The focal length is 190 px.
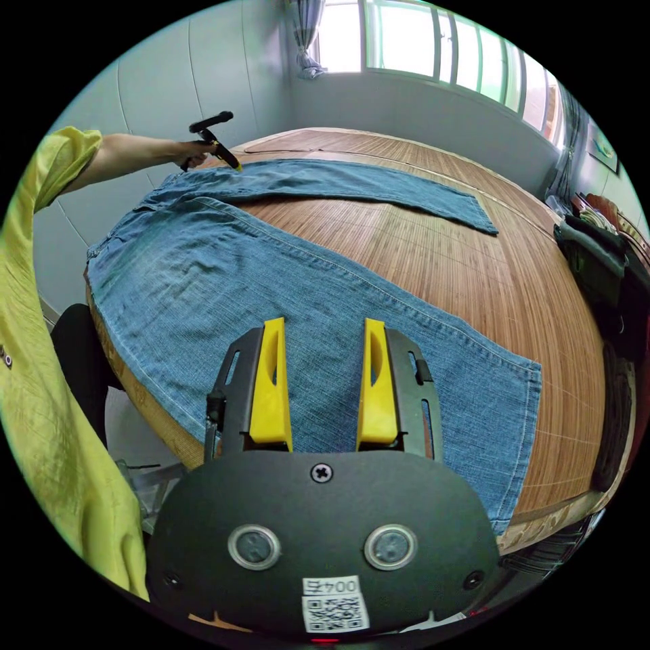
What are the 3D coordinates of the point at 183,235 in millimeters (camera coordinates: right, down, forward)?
(-265, -177, 278)

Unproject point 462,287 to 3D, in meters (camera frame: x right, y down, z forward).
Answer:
(0.181, -0.053, 0.205)

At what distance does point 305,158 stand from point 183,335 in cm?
59.7

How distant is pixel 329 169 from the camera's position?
14.71 inches

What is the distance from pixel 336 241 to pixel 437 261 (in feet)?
0.469

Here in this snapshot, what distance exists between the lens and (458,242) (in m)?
0.247

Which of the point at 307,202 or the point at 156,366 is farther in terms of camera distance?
the point at 307,202

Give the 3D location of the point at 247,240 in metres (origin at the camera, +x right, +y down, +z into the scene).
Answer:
(-0.107, -0.125, 0.243)

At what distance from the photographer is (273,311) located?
0.614 ft

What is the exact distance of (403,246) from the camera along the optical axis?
23.7cm

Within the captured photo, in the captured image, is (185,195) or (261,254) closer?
(261,254)

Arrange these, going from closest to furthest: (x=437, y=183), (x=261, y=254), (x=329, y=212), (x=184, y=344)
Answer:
1. (x=184, y=344)
2. (x=261, y=254)
3. (x=329, y=212)
4. (x=437, y=183)

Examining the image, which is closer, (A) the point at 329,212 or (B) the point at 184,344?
(B) the point at 184,344

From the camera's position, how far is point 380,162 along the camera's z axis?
416mm

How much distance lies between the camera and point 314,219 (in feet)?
0.876

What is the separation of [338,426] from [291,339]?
0.086m

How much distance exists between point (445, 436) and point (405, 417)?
0.117 metres

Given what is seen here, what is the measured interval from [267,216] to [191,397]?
29.0 cm

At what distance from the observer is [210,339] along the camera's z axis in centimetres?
17.3

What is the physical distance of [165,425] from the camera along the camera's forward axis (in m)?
0.144

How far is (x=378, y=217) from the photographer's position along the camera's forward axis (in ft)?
0.881

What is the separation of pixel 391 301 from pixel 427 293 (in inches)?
2.08

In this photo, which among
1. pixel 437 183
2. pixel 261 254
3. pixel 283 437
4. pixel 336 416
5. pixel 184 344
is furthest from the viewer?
pixel 437 183
